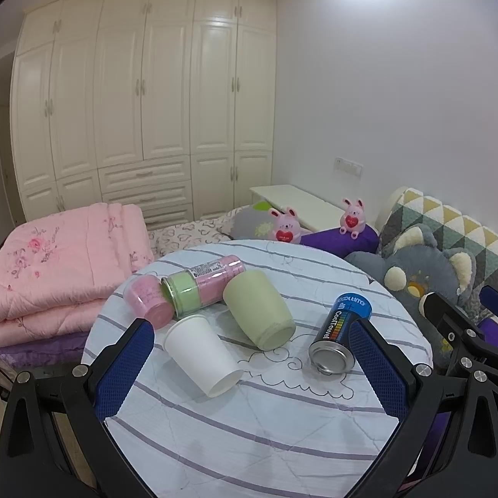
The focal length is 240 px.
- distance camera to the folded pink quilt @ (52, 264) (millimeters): 700
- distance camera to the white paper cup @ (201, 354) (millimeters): 242
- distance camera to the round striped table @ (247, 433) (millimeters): 204
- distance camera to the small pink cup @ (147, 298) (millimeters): 317
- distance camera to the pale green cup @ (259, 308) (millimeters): 307
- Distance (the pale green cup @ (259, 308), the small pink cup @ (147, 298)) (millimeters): 161
